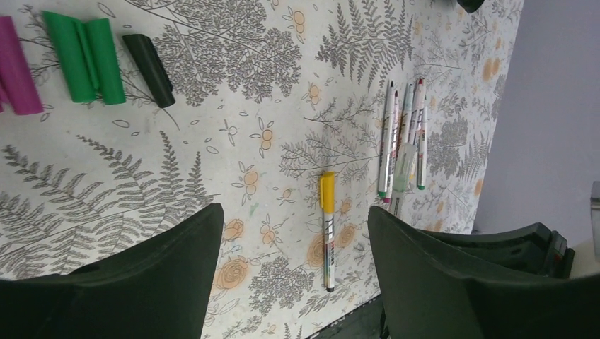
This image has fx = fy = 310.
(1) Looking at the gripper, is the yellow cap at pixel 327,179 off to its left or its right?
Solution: right
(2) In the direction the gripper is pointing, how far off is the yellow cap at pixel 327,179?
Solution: approx. 0.101 meters
